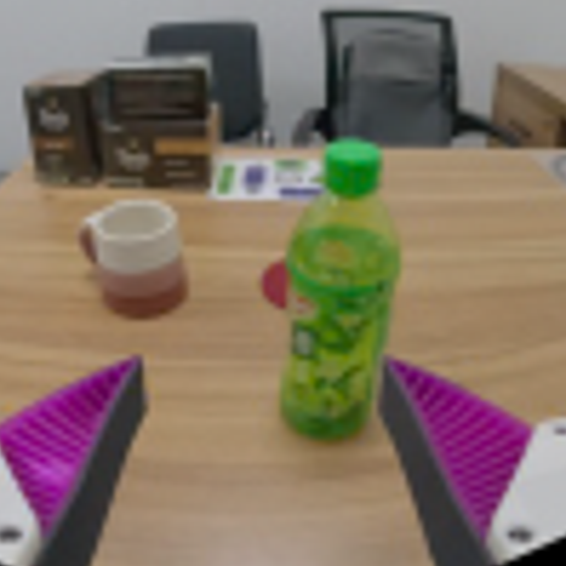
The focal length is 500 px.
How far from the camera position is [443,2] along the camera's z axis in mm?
1540

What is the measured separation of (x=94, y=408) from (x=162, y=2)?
1741mm

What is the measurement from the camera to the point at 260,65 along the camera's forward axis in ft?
5.044

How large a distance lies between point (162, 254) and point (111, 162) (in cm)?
28.0

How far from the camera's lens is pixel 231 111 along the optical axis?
1588mm

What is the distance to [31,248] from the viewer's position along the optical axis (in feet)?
1.719

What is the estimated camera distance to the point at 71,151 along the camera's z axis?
2.031 feet

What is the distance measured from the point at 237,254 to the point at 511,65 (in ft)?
4.464

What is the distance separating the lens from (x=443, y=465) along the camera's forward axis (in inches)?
3.81

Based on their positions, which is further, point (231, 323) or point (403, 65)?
point (403, 65)

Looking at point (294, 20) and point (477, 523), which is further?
point (294, 20)

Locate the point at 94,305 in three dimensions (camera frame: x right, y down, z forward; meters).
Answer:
(-0.177, 0.027, 0.453)

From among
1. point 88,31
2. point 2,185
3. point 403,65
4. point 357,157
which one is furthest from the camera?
point 88,31

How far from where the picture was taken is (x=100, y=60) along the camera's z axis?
1609 millimetres

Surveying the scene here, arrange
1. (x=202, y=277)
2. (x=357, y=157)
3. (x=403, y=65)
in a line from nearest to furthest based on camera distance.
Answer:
1. (x=357, y=157)
2. (x=202, y=277)
3. (x=403, y=65)

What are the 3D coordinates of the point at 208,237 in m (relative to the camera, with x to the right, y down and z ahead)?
(-0.083, -0.050, 0.558)

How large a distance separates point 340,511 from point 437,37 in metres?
1.443

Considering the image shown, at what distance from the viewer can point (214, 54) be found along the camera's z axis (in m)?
1.511

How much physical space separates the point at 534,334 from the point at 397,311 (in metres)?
0.133

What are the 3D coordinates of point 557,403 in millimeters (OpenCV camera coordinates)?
(219, 109, 352)

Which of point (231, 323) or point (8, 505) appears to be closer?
point (8, 505)

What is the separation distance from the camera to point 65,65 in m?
1.610

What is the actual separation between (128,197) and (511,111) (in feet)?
4.211
